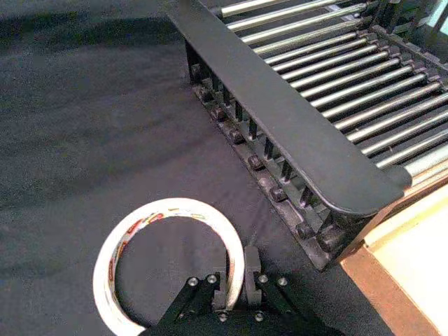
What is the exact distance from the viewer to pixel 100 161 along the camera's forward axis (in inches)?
9.00

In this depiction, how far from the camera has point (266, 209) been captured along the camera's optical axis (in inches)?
7.75

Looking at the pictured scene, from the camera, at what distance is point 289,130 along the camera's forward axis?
12.3cm

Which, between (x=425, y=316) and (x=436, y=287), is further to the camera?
(x=436, y=287)

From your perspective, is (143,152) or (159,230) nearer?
(159,230)

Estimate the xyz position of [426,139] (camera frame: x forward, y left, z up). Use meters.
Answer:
(0.212, -0.156, 0.025)

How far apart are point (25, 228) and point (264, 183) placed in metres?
0.17

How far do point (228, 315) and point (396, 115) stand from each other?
22.0cm

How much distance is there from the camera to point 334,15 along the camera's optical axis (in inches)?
11.47

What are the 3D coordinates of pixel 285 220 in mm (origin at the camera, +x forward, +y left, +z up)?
(184, -40, -33)

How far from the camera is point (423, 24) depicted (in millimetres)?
287

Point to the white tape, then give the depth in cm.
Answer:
(167, 263), 17.6 cm

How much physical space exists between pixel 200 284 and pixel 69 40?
367 mm

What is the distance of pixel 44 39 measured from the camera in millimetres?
365

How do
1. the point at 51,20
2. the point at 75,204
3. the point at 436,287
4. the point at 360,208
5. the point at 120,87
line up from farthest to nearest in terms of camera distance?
the point at 51,20 > the point at 120,87 > the point at 75,204 > the point at 436,287 > the point at 360,208

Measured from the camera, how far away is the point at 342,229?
5.36 inches

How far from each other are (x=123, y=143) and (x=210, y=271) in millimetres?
136

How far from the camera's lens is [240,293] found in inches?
6.44
